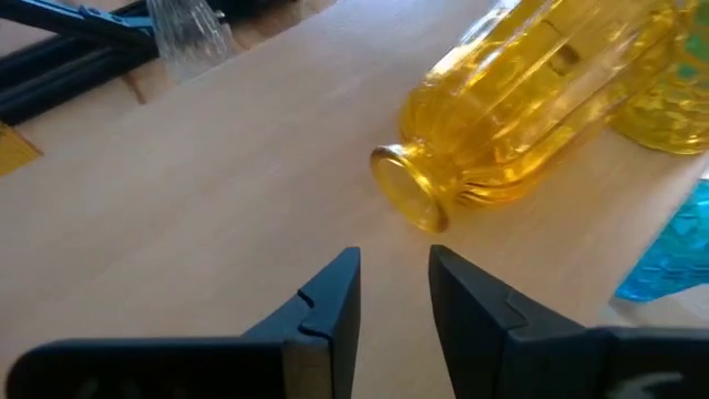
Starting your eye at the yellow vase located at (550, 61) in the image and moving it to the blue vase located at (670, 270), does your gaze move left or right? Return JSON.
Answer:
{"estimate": "right"}
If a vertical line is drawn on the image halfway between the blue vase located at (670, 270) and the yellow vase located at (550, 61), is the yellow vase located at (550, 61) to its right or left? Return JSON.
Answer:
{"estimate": "left"}
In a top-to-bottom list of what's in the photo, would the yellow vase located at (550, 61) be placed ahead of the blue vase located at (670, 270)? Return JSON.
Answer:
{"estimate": "yes"}
